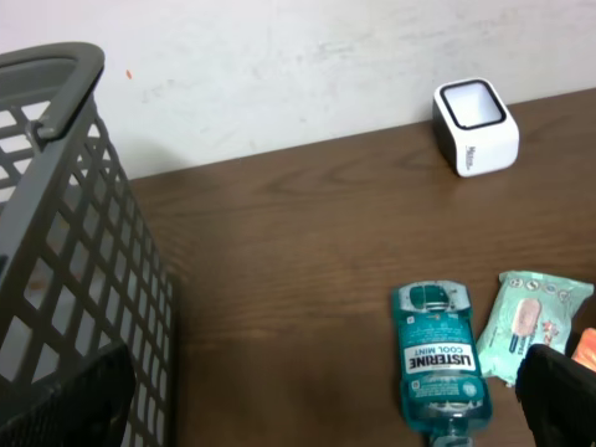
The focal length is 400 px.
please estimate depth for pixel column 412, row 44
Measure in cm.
Depth: 58.2 centimeters.
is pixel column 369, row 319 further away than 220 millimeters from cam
yes
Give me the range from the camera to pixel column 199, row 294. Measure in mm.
Its depth is about 486 millimeters.
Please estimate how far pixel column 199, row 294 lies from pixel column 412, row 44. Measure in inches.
Approximately 18.2 inches.
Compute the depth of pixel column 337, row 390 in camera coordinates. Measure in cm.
37.1 centimeters, roughly.
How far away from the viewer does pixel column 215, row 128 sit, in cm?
64.8 centimeters or so.
